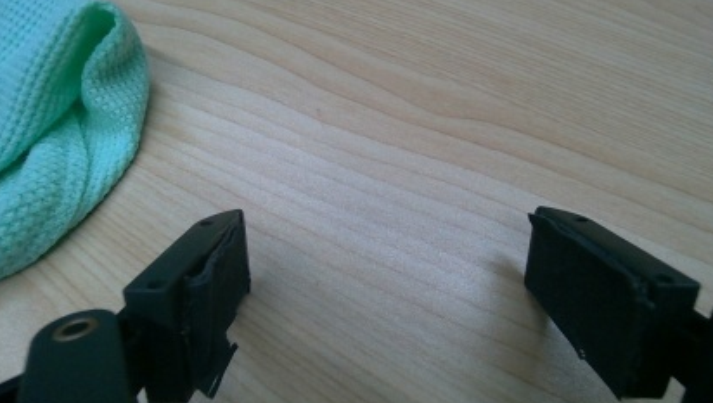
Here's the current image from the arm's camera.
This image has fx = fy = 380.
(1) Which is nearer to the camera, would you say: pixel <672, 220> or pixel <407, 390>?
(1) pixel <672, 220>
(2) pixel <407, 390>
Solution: (2) pixel <407, 390>
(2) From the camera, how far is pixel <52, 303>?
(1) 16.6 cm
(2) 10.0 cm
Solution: (2) 10.0 cm
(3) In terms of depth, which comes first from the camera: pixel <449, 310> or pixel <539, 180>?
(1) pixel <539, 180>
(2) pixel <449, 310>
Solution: (2) pixel <449, 310>
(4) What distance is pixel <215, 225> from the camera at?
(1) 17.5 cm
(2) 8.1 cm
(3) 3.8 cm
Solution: (2) 8.1 cm
